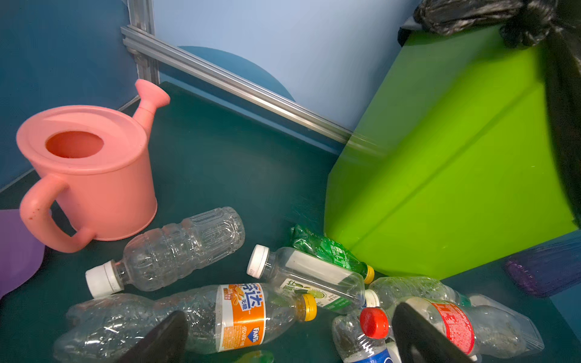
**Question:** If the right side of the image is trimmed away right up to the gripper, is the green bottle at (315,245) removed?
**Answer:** yes

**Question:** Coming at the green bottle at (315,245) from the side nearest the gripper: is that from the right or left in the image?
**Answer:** left

